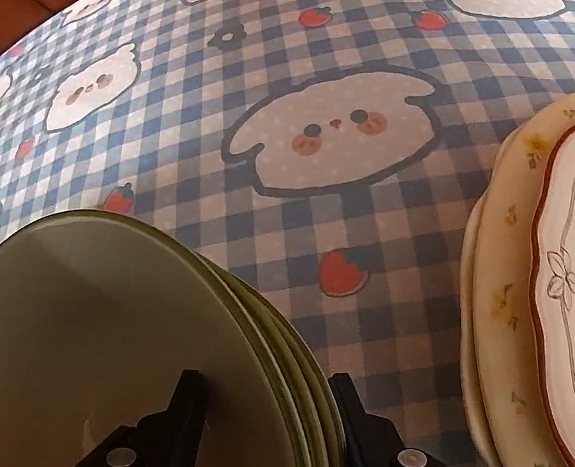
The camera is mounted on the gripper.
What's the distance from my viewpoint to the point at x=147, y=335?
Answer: Roughly 11.8 centimetres.
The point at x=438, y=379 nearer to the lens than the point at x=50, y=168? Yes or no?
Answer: Yes.
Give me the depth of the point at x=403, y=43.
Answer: Roughly 21.8 centimetres.
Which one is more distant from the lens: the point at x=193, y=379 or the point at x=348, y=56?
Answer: The point at x=348, y=56.
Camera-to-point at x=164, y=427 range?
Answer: Roughly 8.1 centimetres.
